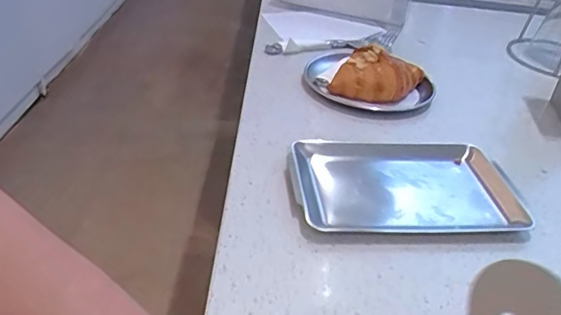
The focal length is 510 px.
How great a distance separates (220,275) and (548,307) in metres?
0.257

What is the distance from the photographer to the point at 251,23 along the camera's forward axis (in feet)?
7.818

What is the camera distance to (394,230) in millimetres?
433

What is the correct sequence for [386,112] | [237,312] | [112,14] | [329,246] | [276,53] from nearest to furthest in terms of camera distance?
[237,312]
[329,246]
[386,112]
[276,53]
[112,14]

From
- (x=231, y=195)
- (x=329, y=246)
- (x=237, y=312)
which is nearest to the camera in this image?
(x=237, y=312)

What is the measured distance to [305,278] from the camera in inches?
15.29

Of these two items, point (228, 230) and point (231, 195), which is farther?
point (231, 195)

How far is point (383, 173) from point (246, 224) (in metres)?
0.152

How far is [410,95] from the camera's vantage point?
63.3 cm

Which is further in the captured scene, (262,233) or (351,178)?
(351,178)

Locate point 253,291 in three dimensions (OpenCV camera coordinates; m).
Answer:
(-0.020, 0.098, 0.371)

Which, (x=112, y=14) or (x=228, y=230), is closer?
(x=228, y=230)

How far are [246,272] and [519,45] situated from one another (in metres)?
0.729

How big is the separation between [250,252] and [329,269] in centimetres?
6.4

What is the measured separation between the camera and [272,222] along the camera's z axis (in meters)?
0.436

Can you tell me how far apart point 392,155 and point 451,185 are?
6.6 centimetres

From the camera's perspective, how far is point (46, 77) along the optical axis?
2048mm

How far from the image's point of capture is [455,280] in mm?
397

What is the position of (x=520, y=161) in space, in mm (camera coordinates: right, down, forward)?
(359, 5, 760)

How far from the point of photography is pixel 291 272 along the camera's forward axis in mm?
390

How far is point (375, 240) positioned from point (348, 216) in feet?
0.142

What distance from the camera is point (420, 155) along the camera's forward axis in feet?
1.745

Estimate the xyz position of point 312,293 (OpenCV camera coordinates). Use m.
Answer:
(0.023, 0.100, 0.375)
